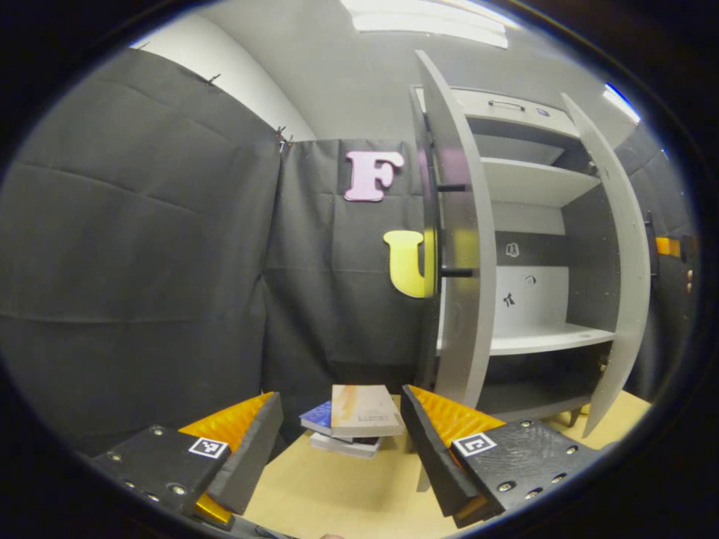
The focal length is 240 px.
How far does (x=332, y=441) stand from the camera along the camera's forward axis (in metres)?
0.476

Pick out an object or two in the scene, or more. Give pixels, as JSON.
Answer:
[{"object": "table", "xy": [333, 490]}]

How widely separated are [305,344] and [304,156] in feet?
3.572

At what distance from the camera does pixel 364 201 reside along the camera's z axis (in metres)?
1.041

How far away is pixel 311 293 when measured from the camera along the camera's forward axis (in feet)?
3.200

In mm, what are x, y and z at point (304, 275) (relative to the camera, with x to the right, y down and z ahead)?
(-232, 27, 990)

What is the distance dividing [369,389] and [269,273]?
0.687m

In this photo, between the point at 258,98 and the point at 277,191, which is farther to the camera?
the point at 258,98

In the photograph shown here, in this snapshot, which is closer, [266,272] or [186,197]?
[186,197]

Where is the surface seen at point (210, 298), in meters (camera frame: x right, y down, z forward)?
(-0.516, 0.114, 0.709)

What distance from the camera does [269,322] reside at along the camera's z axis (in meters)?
0.973

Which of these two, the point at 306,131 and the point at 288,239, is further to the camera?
the point at 306,131

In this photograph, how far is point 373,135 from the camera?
9.244ft

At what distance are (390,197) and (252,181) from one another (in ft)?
2.083

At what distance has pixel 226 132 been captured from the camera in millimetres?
748

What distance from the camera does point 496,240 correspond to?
0.674m

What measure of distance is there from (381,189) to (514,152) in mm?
633

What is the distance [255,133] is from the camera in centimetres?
93.9
